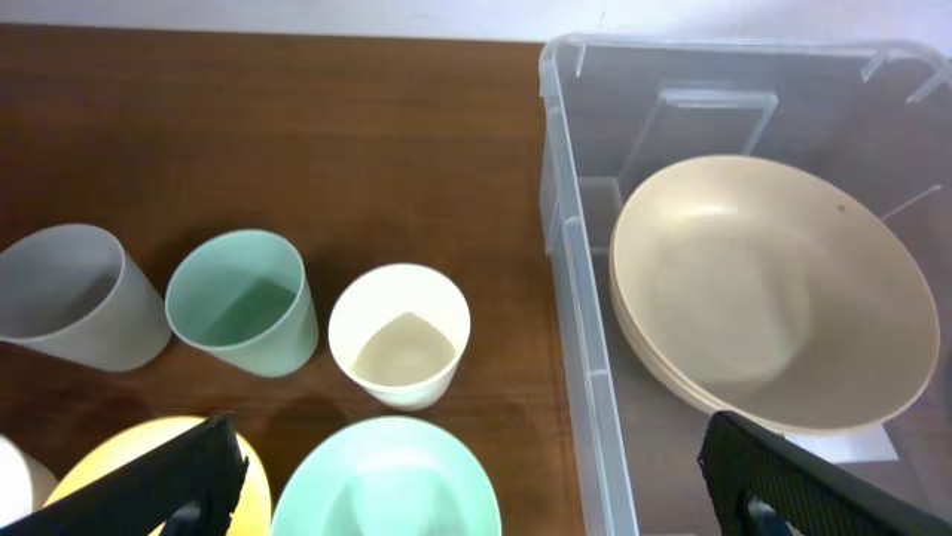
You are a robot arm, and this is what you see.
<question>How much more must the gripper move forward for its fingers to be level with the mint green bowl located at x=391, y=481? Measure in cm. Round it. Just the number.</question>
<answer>14</answer>
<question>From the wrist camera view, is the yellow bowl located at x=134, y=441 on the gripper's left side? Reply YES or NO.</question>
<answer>YES</answer>
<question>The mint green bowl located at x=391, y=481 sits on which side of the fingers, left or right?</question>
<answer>left</answer>
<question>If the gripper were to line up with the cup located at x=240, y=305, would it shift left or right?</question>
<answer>left</answer>
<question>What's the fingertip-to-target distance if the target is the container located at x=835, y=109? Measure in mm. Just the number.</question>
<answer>416</answer>
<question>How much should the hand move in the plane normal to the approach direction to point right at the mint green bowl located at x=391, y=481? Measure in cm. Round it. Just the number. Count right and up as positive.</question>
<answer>-5, -18</answer>
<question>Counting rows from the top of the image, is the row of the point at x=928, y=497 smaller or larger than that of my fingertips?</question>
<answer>larger</answer>
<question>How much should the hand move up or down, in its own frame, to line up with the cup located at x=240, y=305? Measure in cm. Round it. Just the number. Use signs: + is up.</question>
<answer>-10</answer>
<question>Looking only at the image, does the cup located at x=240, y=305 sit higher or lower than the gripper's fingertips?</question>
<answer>higher</answer>
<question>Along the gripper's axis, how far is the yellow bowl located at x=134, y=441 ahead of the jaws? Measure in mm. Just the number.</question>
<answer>127</answer>
